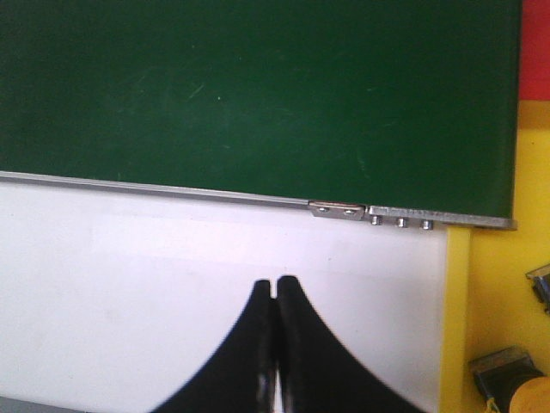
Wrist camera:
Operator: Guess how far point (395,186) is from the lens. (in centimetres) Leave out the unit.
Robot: 23.9
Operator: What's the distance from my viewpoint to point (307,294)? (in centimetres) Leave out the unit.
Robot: 30.7
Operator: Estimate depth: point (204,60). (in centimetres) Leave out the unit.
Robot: 26.5
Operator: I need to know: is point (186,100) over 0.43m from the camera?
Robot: Nope
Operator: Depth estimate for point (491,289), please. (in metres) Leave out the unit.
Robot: 0.287
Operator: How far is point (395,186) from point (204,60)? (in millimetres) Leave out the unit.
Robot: 139
